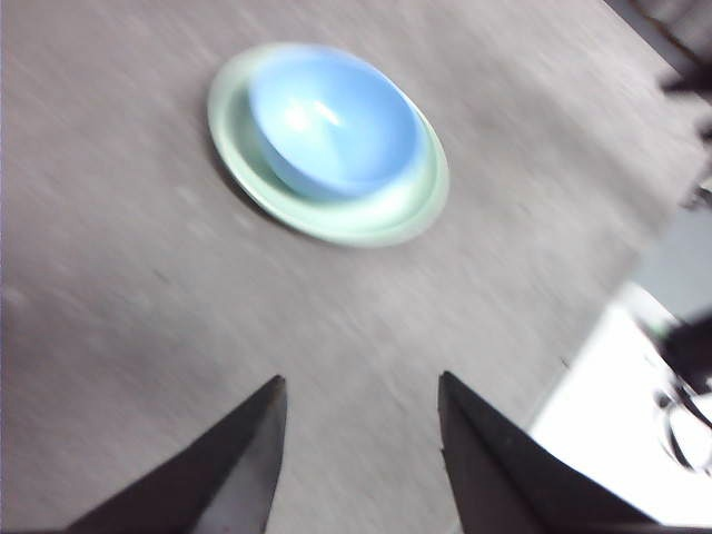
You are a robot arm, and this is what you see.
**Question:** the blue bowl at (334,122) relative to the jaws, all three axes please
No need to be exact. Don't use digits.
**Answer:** three centimetres to the left, three centimetres up and thirty-seven centimetres forward

